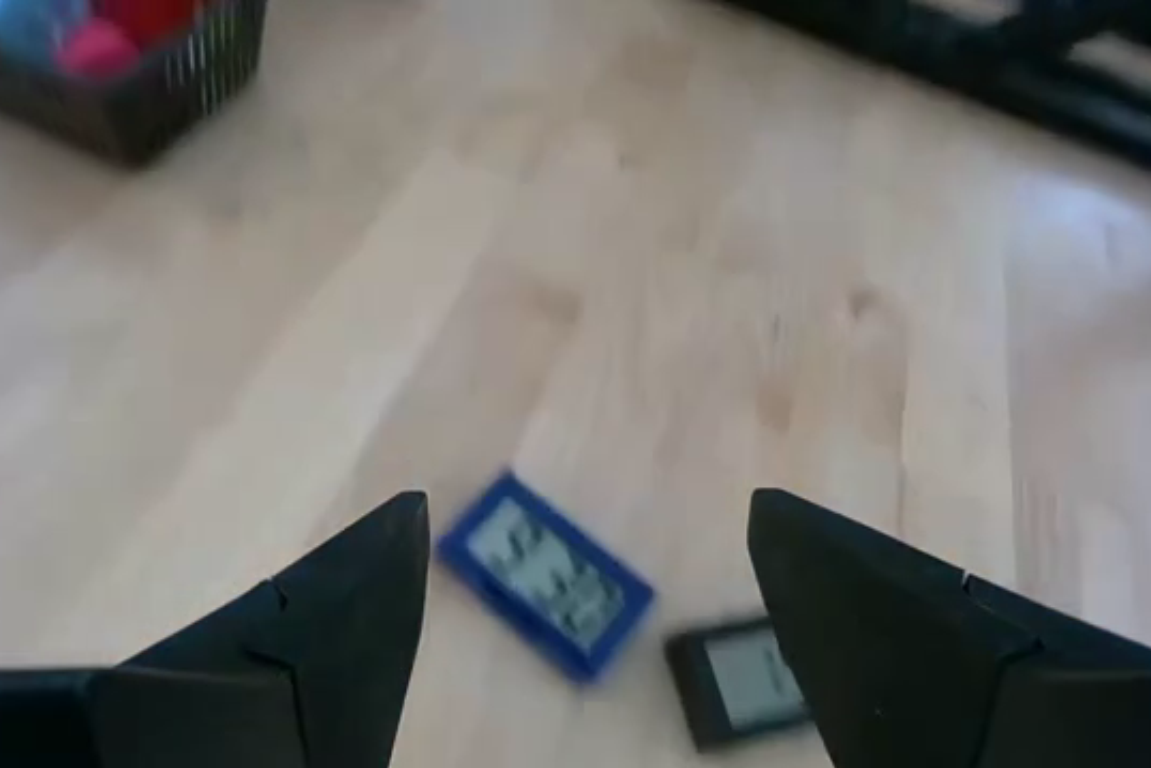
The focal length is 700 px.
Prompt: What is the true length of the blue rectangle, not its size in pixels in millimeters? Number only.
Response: 63

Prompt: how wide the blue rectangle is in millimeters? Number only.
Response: 36

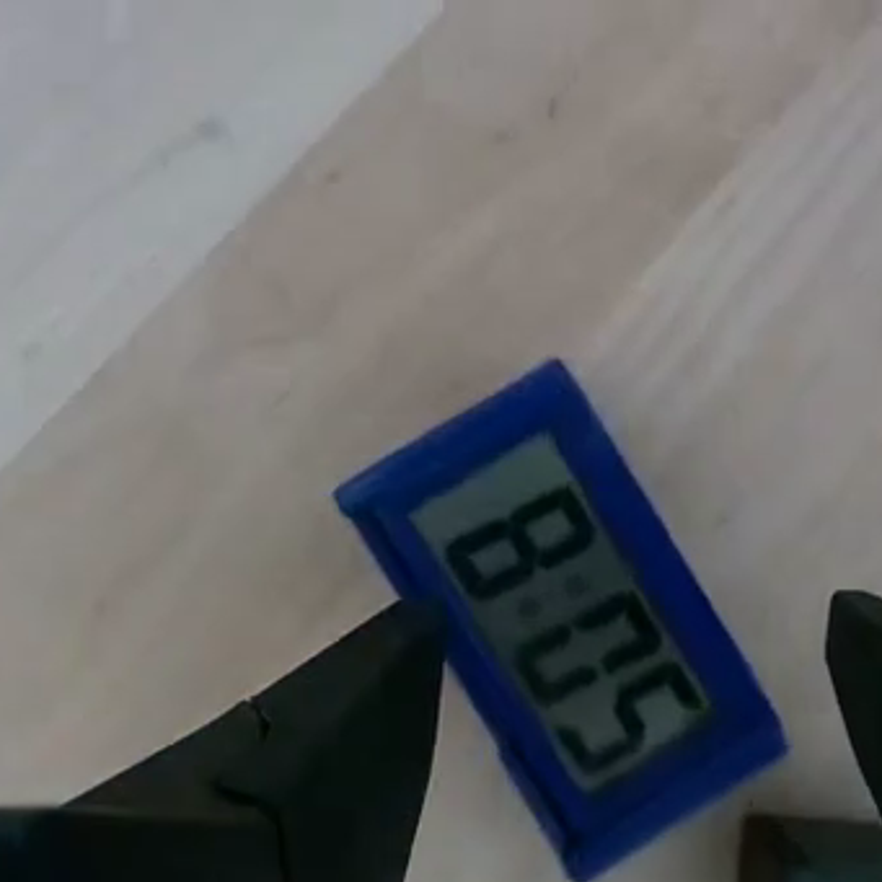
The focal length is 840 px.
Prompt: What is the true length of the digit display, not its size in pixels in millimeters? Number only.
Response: 62

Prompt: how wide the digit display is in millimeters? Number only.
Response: 34

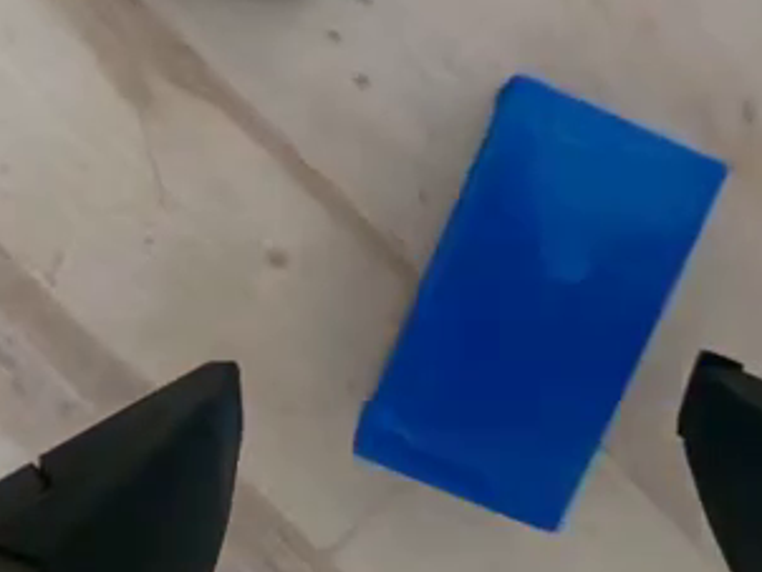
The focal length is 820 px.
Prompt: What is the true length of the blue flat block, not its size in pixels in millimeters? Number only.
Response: 65

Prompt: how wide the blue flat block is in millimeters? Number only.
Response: 36

